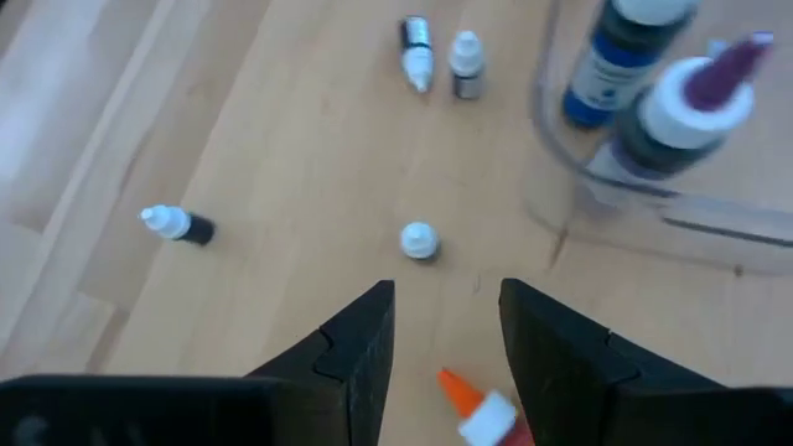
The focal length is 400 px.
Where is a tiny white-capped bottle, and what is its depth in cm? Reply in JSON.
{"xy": [466, 55], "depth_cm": 21.6}
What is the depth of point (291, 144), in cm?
26.3
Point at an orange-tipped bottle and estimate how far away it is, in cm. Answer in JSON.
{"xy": [491, 426], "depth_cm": 18.2}
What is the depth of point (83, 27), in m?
0.316
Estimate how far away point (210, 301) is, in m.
0.246
